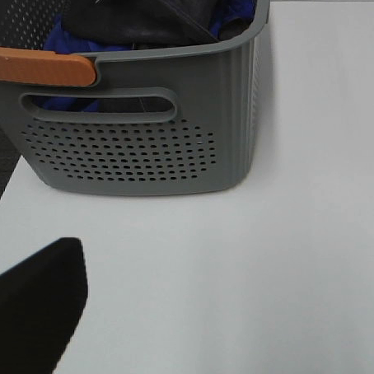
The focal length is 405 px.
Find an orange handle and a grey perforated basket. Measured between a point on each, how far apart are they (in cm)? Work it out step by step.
Orange handle: at (39, 65), depth ≈ 28.2 cm
Grey perforated basket: at (142, 151), depth ≈ 36.9 cm
Offset across the image ≈ 7.5 cm
Depth offset = 36.9 - 28.2 = 8.7 cm
Total distance = √(offset across the image² + depth offset²) = √(7.5² + 8.7²) = 11.5 cm
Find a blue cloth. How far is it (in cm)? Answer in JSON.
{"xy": [64, 36], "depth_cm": 46.6}
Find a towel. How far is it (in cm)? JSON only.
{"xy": [154, 13], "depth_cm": 43.2}
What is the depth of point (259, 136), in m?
0.493
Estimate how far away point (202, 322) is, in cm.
35.2
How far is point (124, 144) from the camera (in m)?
0.360
